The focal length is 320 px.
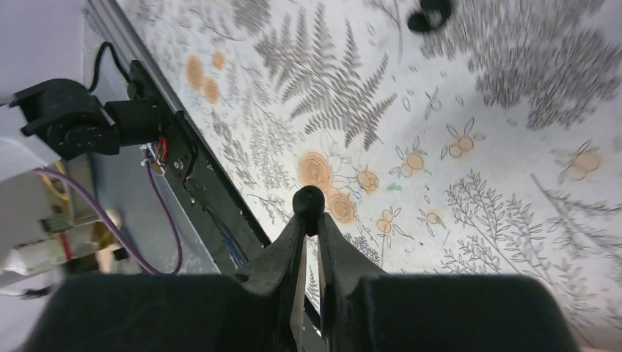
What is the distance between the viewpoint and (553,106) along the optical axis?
16.9cm

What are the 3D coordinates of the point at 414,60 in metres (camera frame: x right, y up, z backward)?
(0.067, 0.080, -0.212)

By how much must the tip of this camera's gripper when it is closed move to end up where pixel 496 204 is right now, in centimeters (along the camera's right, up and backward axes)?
(11.6, 0.2, -4.9)

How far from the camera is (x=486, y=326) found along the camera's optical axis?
3.0 cm

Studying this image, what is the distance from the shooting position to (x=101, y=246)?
814mm

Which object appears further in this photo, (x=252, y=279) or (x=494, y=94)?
(x=494, y=94)

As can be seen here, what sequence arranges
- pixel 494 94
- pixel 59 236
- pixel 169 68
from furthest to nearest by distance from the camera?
pixel 59 236 → pixel 169 68 → pixel 494 94

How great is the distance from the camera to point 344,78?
0.823 ft

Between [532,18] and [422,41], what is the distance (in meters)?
0.060

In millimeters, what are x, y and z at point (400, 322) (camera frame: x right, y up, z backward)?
(8, -14, -31)

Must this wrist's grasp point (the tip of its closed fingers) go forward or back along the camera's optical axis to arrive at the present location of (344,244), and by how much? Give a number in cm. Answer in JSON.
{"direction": "back", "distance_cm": 4.8}

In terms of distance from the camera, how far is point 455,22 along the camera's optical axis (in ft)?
0.625

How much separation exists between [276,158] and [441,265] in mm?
183

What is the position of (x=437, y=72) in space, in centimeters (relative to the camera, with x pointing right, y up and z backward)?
(8.0, 6.9, -20.4)

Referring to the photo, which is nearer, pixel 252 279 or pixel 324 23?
pixel 252 279

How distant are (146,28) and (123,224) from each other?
1.529 ft

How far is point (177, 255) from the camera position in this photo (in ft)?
1.817

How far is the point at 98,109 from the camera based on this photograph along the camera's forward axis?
380 millimetres

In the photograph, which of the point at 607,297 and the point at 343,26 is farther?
the point at 343,26

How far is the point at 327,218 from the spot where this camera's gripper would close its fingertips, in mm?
17

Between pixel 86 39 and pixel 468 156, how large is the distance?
0.718 m

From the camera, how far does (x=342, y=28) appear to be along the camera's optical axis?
242 mm

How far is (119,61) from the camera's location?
1.737ft

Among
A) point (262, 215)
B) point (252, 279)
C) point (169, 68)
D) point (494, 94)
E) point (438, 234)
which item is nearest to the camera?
point (252, 279)

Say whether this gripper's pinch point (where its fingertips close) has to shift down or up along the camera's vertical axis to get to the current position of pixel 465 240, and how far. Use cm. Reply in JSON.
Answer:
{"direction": "down", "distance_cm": 2.4}

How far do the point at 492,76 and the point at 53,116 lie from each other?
1.388ft

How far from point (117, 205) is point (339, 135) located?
2.170ft
